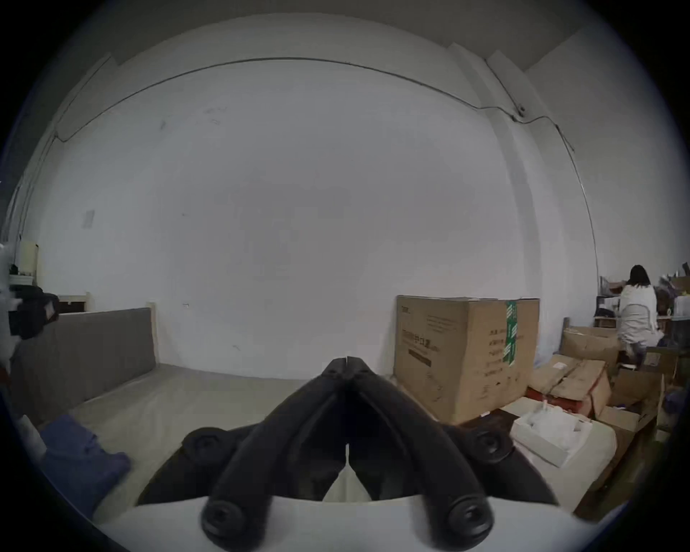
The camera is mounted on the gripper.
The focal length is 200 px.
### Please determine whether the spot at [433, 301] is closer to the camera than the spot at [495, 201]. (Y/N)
Y.

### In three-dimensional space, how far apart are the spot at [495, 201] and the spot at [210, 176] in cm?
229.2

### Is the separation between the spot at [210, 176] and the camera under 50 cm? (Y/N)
N.

